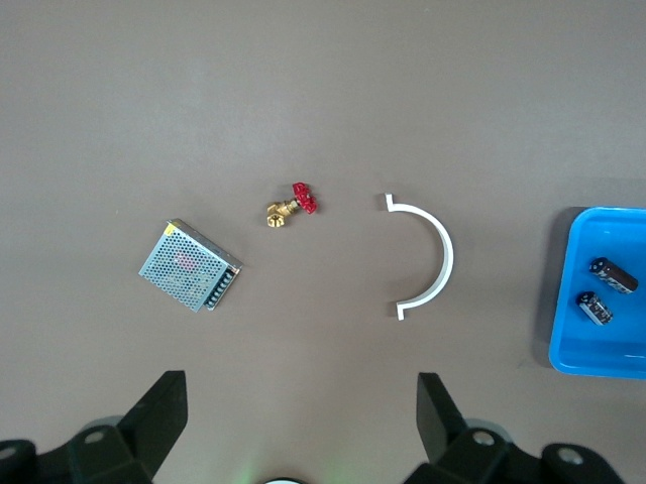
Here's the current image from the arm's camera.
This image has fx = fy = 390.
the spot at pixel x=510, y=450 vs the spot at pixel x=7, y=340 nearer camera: The spot at pixel x=510, y=450
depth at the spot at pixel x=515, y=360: 64 centimeters
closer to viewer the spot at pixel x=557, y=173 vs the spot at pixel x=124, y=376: The spot at pixel x=557, y=173
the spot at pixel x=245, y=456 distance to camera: 71 centimeters
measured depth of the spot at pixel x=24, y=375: 70 centimeters
